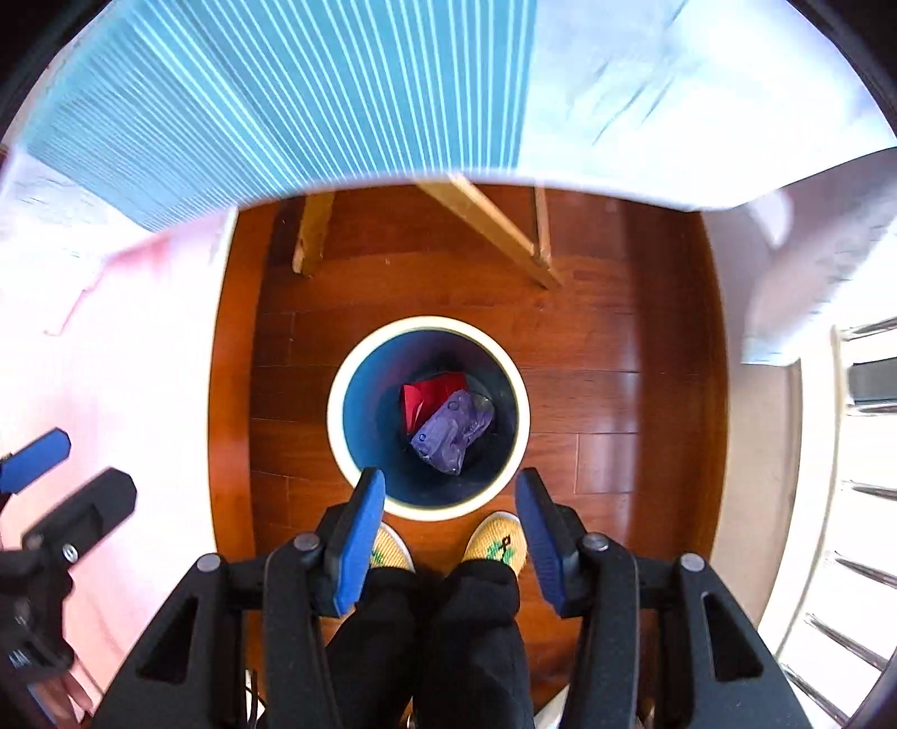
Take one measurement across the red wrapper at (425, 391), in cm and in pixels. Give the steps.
True size ~ 5.9 cm
Edge pixels: (416, 381), (439, 408)
Size in pixels = sqrt((439 - 416)**2 + (408 - 381)**2) = 35 px
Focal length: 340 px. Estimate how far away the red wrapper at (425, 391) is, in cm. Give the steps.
Distance = focal length * true size / size in pixels = 340 * 5.9 / 35 = 57.3 cm
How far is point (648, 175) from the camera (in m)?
0.101
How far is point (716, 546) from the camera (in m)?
0.489
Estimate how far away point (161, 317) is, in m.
0.295
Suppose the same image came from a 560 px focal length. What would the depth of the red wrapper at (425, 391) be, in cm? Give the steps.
Distance = focal length * true size / size in pixels = 560 * 5.9 / 35 = 94.4 cm
